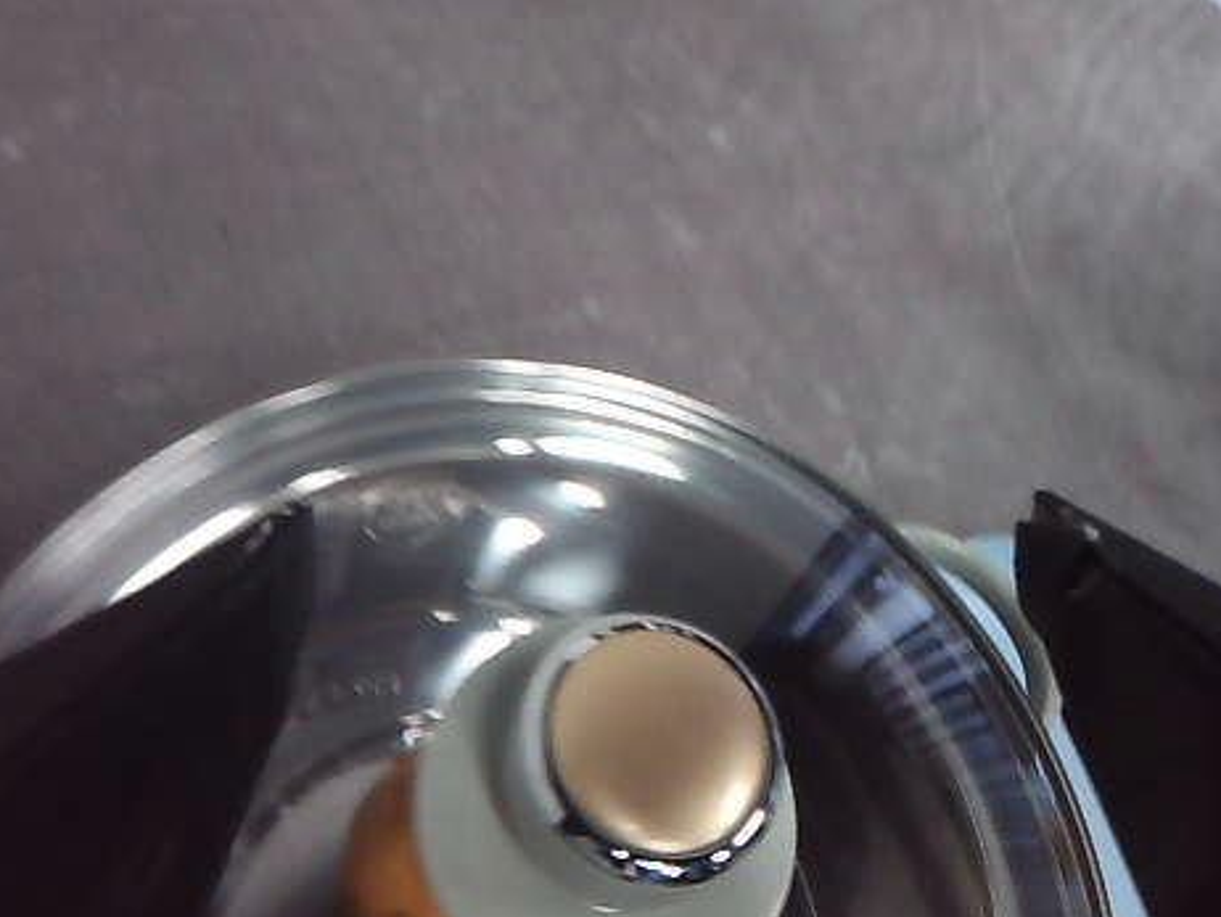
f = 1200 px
The estimated depth of the pale green knob from the camera is 204 millimeters.
The estimated depth of the lid from the camera is 334 millimeters.
The estimated depth of the potato from the camera is 283 millimeters.
